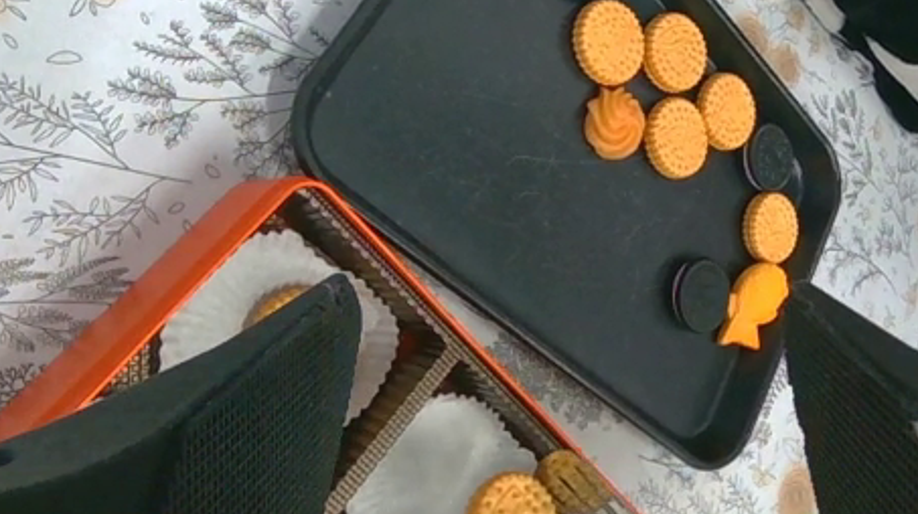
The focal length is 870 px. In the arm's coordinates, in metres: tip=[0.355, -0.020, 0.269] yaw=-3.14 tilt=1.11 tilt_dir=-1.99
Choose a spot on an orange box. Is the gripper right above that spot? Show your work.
Orange box: at (203, 247)
Where the gripper would land: (206, 271)
Gap right in the image ≈ 0.003 m
Gap up in the image ≈ 0.009 m
Image right, in the arm's axes = (cos(yaw), sin(yaw)) = (cos(-3.14), sin(-3.14)) = (-1.000, -0.002)
Image up, in the arm's axes = (-sin(yaw), cos(yaw)) = (0.002, -1.000)
Move = gap right × image right + gap up × image up = 0.003 × (-1.000, -0.002) + 0.009 × (0.002, -1.000) = (-0.003, -0.009) m
Target = tip + move = (0.355, -0.020) + (-0.003, -0.009) = (0.352, -0.029) m
Distance to move = √((-0.003)² + (-0.009)²) = 0.009 m
Lined up (within 0.02 m)? 0.009 < 0.02, so yes
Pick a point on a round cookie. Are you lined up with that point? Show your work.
Round cookie: at (673, 140)
Where the gripper would land: (206, 271)
Gap right in the image ≈ 0.276 m
Gap up in the image ≈ 0.076 m
Image right, in the arm's axes = (cos(yaw), sin(yaw)) = (cos(-3.14), sin(-3.14)) = (-1.000, -0.002)
Image up, in the arm's axes = (-sin(yaw), cos(yaw)) = (0.002, -1.000)
Move = gap right × image right + gap up × image up = 0.276 × (-1.000, -0.002) + 0.076 × (0.002, -1.000) = (-0.276, -0.077) m
Target = tip + move = (0.355, -0.020) + (-0.276, -0.077) = (0.079, -0.097) m
Distance to move = √((-0.276)² + (-0.077)²) = 0.287 m
Lined up (within 0.02 m)? 0.287 ≥ 0.02, so no
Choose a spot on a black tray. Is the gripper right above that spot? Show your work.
Black tray: at (440, 100)
Where the gripper would land: (206, 271)
Gap right in the image ≈ 0.124 m
Gap up in the image ≈ 0.084 m
Image right, in the arm's axes = (cos(yaw), sin(yaw)) = (cos(-3.14), sin(-3.14)) = (-1.000, -0.002)
Image up, in the arm's axes = (-sin(yaw), cos(yaw)) = (0.002, -1.000)
Move = gap right × image right + gap up × image up = 0.124 × (-1.000, -0.002) + 0.084 × (0.002, -1.000) = (-0.124, -0.084) m
Target = tip + move = (0.355, -0.020) + (-0.124, -0.084) = (0.231, -0.104) m
Distance to move = √((-0.124)² + (-0.084)²) = 0.150 m
Lined up (within 0.02 m)? 0.150 ≥ 0.02, so no
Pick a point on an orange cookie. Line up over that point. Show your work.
Orange cookie: at (608, 45)
Where the gripper would land: (206, 271)
Gap right in the image ≈ 0.222 m
Gap up in the image ≈ 0.124 m
Image right, in the arm's axes = (cos(yaw), sin(yaw)) = (cos(-3.14), sin(-3.14)) = (-1.000, -0.002)
Image up, in the arm's axes = (-sin(yaw), cos(yaw)) = (0.002, -1.000)
Move = gap right × image right + gap up × image up = 0.222 × (-1.000, -0.002) + 0.124 × (0.002, -1.000) = (-0.222, -0.124) m
Target = tip + move = (0.355, -0.020) + (-0.222, -0.124) = (0.133, -0.144) m
Distance to move = √((-0.222)² + (-0.124)²) = 0.254 m
Lined up to begin with (within 0.02 m)? 0.254 ≥ 0.02, so no
